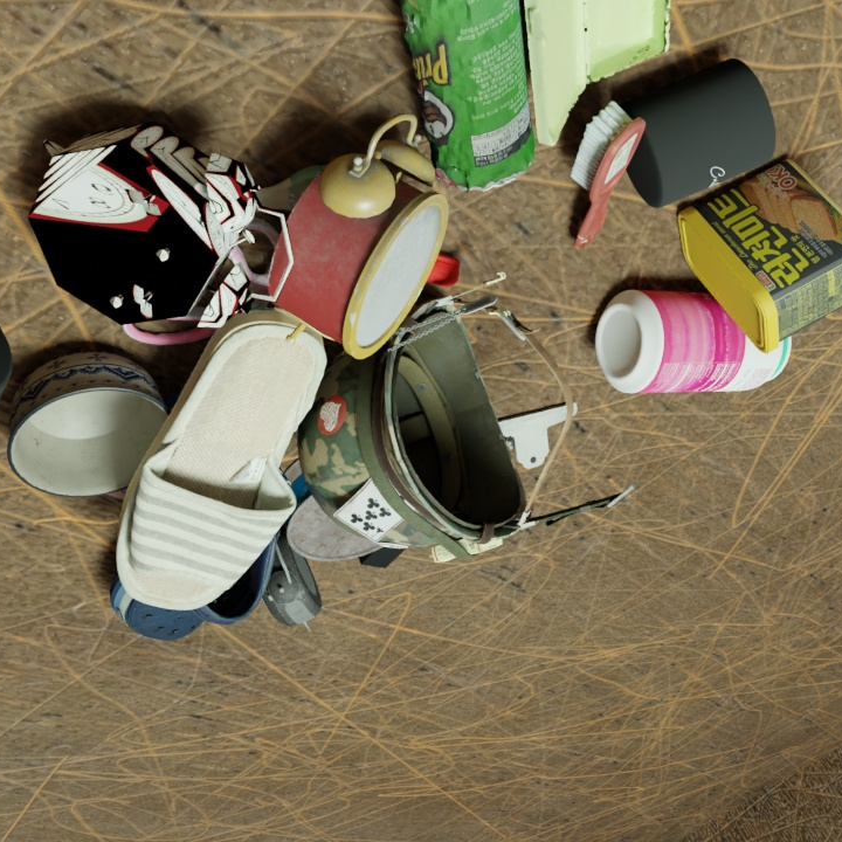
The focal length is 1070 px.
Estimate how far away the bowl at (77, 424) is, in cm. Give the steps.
Opposite edges: (10, 415), (167, 415)
Actual size ≈ 11.3 cm
Apparent size = 167 − 10 = 157 px
Depth = focal length × actual size ÷ apparent size = 1070 × 11.3 ÷ 157 = 77.0 cm
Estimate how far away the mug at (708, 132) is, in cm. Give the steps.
Opposite edges: (627, 170), (771, 108)
Actual size ≈ 11.4 cm
Apparent size = √((771 − 627)² + (170 − 108)²) = 157 px
Depth = focal length × actual size ÷ apparent size = 1070 × 11.4 ÷ 157 = 77.7 cm
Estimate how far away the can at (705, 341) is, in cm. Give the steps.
Opposite edges: (595, 341), (791, 341)
Actual size ≈ 17.4 cm
Apparent size = 791 − 595 = 196 px
Depth = focal length × actual size ÷ apparent size = 1070 × 17.4 ÷ 196 = 95.0 cm
